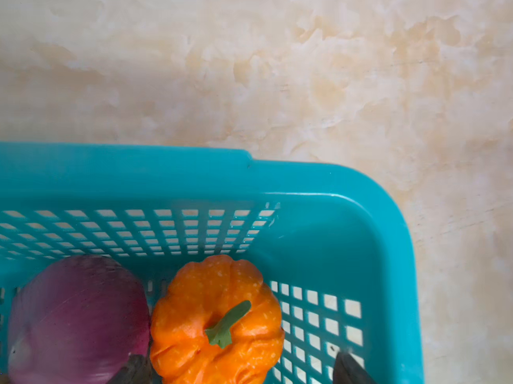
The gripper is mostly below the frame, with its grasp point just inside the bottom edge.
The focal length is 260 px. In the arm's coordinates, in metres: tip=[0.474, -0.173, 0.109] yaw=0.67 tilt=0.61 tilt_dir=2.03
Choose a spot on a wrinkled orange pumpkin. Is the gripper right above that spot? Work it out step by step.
Wrinkled orange pumpkin: at (211, 368)
Spot straight below the gripper: (224, 340)
Offset right in the image ≈ -0.006 m
Offset up in the image ≈ -0.013 m
Image right, in the arm's axes = (cos(yaw), sin(yaw)) = (cos(0.67), sin(0.67)) = (0.784, 0.621)
Image up, in the arm's axes = (-sin(yaw), cos(yaw)) = (-0.621, 0.784)
Move = offset right × image right + offset up × image up = -0.006 × (0.784, 0.621) + (-0.013) × (-0.621, 0.784) = (0.003, -0.014) m
Target = tip + move = (0.474, -0.173) + (0.003, -0.014) = (0.477, -0.187) m
Distance to move = √(0.003² + (-0.014)²) = 0.014 m
Lined up (within 0.02 m)? 0.014 < 0.02, so yes
